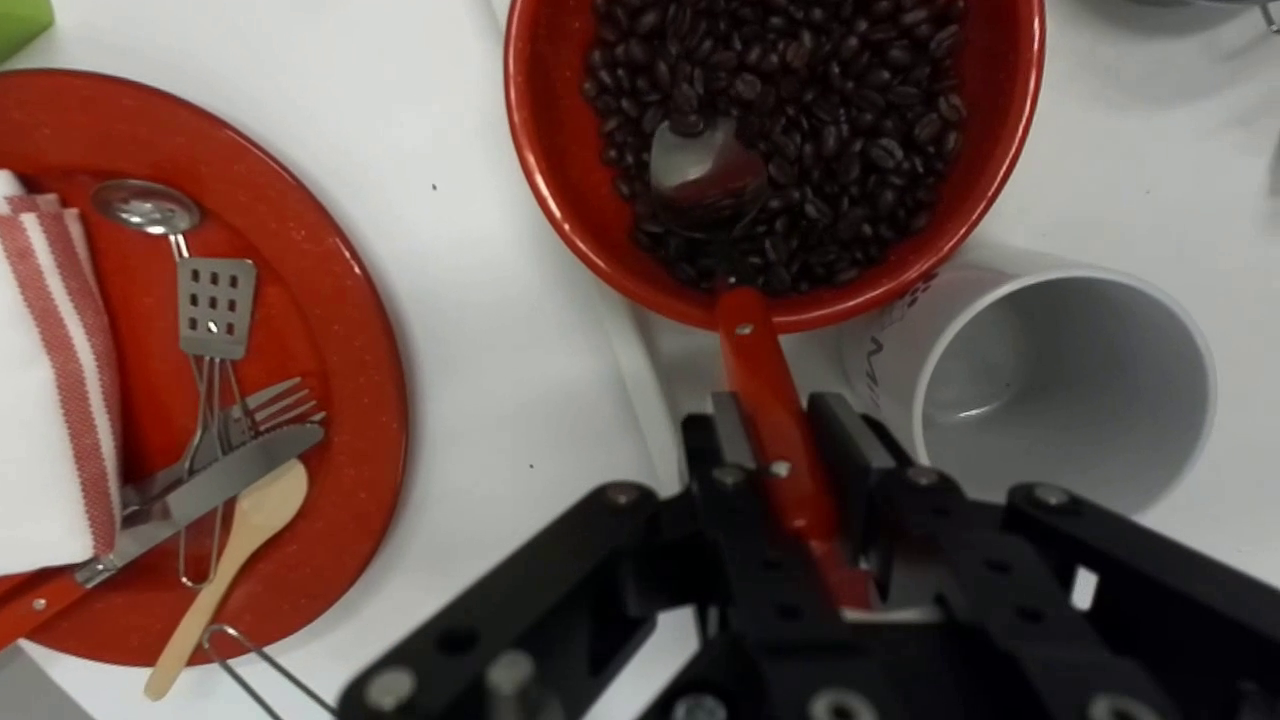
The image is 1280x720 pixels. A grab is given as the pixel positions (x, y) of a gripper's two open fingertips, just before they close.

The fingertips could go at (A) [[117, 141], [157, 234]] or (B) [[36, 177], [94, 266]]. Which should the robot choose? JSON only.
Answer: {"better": "A", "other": "misses"}

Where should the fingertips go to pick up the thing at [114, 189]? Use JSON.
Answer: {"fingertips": [[110, 151], [152, 229]]}

